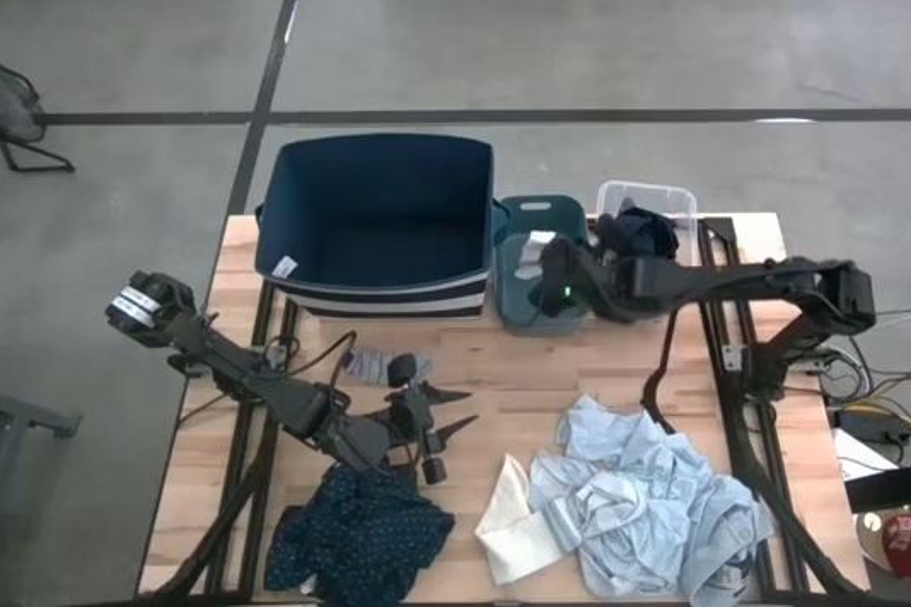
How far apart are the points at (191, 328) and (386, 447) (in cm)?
28.7
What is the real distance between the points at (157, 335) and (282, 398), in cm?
16.4
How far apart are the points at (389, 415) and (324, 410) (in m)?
0.085
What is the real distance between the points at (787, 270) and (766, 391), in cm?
32.0
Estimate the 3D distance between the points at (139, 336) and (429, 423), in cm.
37.2
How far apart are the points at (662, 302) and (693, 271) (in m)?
0.058
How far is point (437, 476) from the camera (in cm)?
72.0
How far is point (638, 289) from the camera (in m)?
0.729
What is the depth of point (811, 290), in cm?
65.3
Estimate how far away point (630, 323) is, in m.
0.792
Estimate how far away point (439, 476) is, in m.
0.720
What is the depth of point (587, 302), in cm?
76.6
